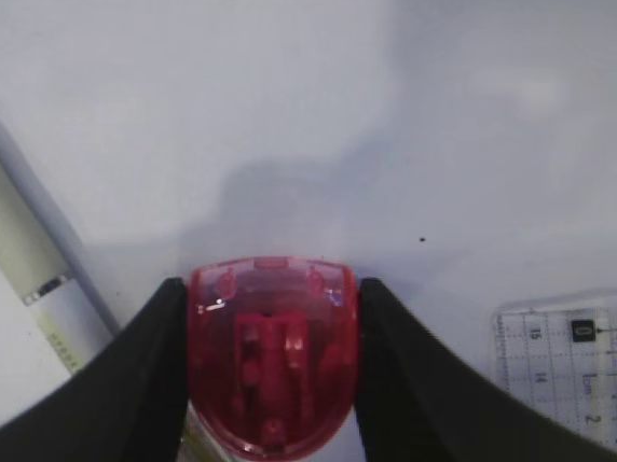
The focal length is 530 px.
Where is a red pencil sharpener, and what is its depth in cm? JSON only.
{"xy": [272, 350], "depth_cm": 10.5}
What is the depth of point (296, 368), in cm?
10.5
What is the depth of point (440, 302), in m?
0.12
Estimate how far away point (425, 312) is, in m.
0.12
